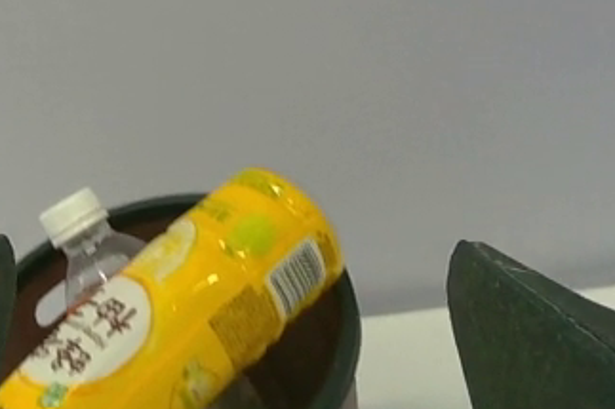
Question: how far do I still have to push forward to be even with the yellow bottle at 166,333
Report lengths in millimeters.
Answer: 48 mm forward.

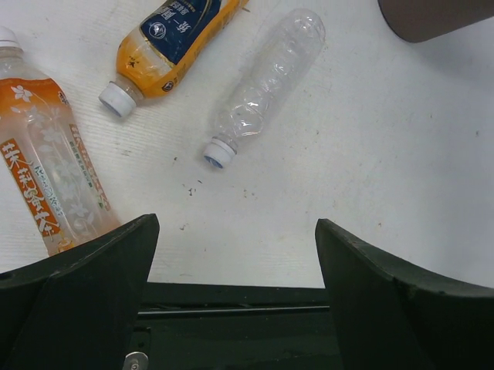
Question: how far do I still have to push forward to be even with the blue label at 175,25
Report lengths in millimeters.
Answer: 218 mm forward.

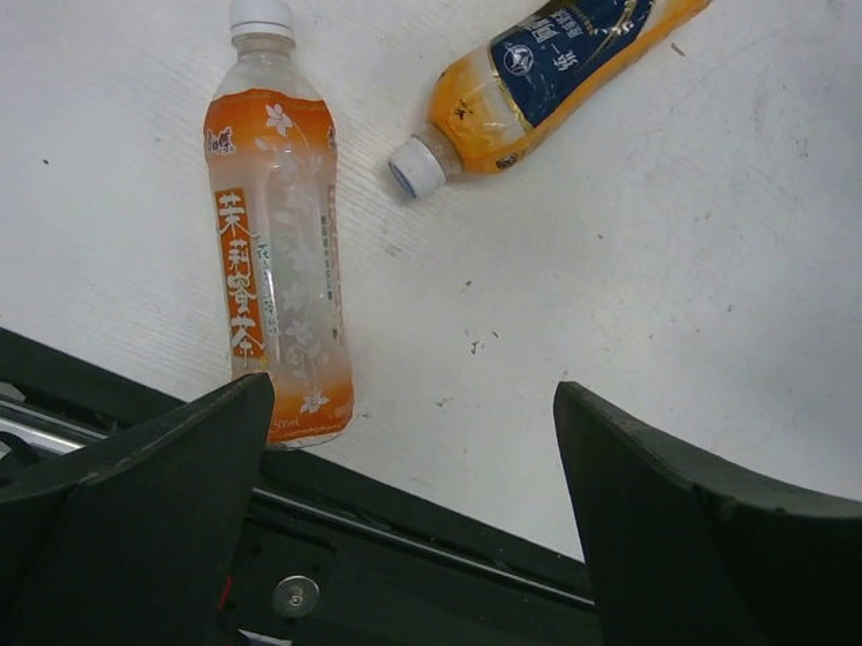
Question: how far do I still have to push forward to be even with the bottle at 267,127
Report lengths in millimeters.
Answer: 137 mm forward.

